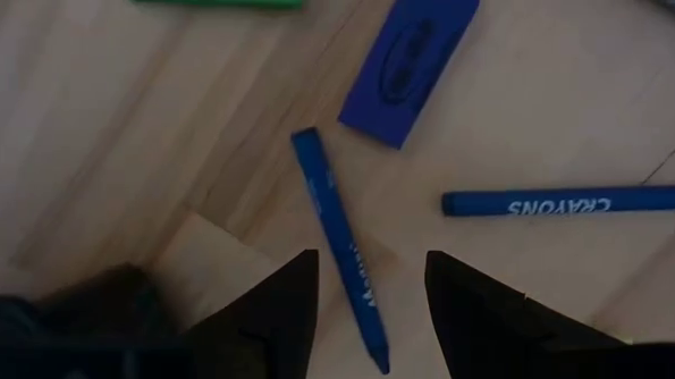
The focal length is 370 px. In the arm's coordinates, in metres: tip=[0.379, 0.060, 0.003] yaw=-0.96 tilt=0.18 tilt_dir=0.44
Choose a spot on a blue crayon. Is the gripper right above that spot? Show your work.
Blue crayon: pixel (342, 245)
Going straight down, the gripper lands at: (373, 257)
Offset right in the image ~ -0.011 m
Offset up in the image ~ 0.005 m
Image right, in the arm's axes = (cos(yaw), sin(yaw)) = (cos(-0.96), sin(-0.96)) = (0.574, -0.819)
Image up, in the arm's axes = (-sin(yaw), cos(yaw)) = (0.819, 0.574)
Move = offset right * image right + offset up * image up = -0.011 * (0.574, -0.819) + 0.005 * (0.819, 0.574) = (-0.002, 0.012) m
New position = tip + move = (0.379, 0.060) + (-0.002, 0.012) = (0.377, 0.072) m
Distance to move = sqrt((-0.002)**2 + 0.012**2) = 0.012 m
Lined up (within 0.02 m)? 0.012 < 0.02, so yes
